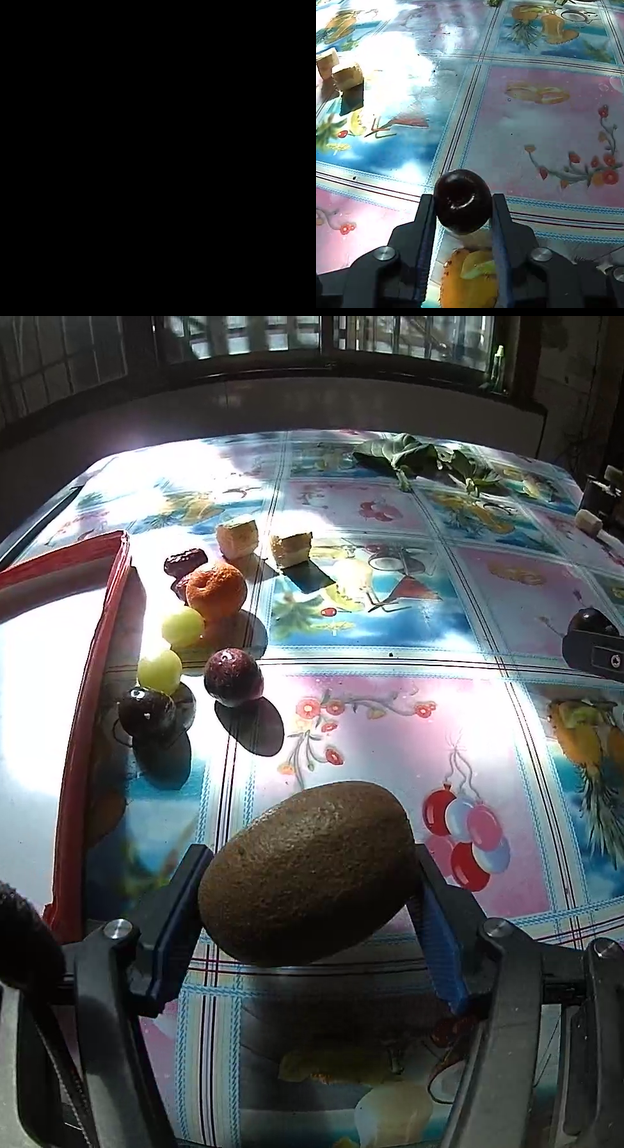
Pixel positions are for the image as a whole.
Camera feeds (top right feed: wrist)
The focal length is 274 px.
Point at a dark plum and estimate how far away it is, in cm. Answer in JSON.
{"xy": [462, 203], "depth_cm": 11.1}
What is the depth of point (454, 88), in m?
0.237
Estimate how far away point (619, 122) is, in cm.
19.2
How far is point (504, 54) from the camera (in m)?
0.260
